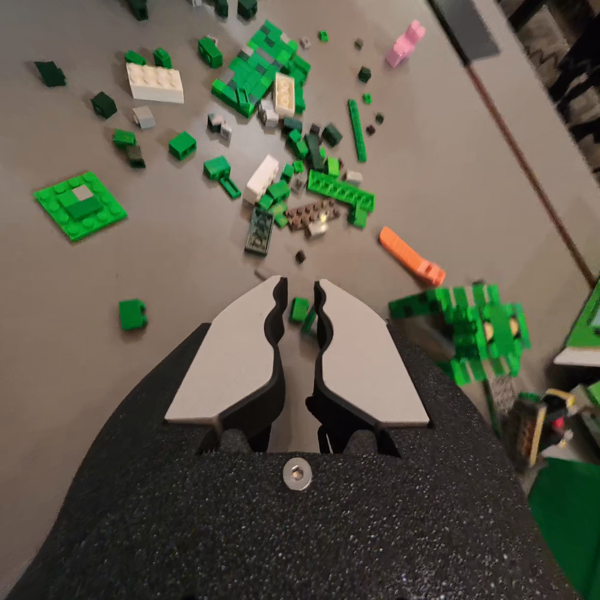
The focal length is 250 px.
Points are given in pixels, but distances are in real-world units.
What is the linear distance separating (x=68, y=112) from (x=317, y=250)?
182 mm

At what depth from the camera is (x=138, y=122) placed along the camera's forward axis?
16.8cm

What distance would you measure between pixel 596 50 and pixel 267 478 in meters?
1.856

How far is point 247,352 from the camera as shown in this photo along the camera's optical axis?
81mm

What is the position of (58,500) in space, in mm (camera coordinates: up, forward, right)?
(-98, 123, -117)

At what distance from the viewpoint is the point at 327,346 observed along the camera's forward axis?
85 mm

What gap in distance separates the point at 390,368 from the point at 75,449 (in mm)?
161

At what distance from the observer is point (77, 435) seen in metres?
0.130

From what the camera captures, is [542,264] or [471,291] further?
[542,264]

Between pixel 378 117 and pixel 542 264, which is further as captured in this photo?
pixel 542 264

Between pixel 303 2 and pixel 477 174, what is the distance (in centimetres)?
25.6

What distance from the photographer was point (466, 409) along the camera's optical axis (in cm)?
6.5

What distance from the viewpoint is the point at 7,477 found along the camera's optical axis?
11.8 cm

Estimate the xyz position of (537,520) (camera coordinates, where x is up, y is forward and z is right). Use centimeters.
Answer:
(-18.4, 21.0, 19.8)

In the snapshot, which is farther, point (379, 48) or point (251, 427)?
point (379, 48)

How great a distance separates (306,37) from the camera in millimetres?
235

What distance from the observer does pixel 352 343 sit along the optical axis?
0.086 metres
